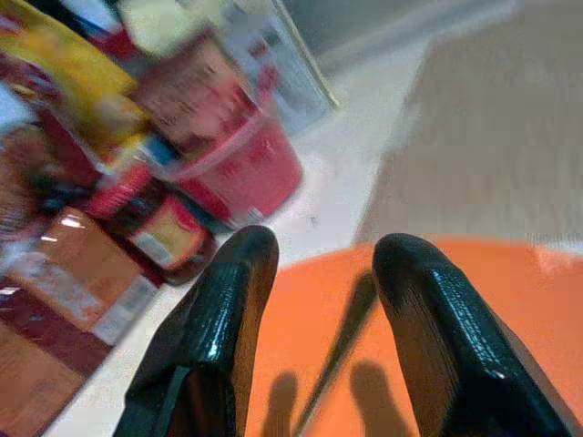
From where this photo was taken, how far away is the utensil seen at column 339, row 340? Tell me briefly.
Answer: Around 18.8 cm.
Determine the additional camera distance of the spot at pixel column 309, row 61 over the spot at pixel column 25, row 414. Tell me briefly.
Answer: By about 14.0 cm.
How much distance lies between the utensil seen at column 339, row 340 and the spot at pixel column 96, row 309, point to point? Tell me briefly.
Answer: 22.7 cm or so.
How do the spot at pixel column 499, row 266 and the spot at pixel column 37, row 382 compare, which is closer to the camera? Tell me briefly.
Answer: The closer one is the spot at pixel column 499, row 266.
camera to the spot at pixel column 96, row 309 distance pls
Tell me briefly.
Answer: The camera is 30.9 cm from the spot at pixel column 96, row 309.
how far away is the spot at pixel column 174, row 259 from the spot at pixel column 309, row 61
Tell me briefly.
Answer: Straight line: 26.3 cm.
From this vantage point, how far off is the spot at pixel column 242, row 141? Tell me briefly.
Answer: 30.2 cm from the camera.
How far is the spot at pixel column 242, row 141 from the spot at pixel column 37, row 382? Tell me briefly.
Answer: roughly 24.6 cm
